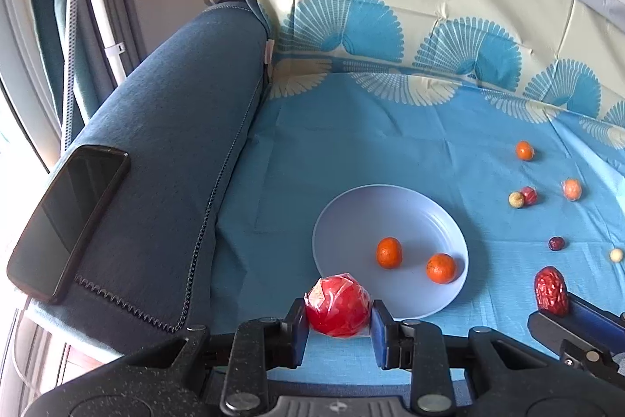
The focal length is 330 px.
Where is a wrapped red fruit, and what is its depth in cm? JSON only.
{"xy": [337, 304], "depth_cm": 13.5}
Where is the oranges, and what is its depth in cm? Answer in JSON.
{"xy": [388, 253], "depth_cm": 38.1}
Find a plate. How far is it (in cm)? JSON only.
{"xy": [351, 216], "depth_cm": 43.2}
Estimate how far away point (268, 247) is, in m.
0.403
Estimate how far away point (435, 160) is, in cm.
53.4
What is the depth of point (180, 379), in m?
0.064
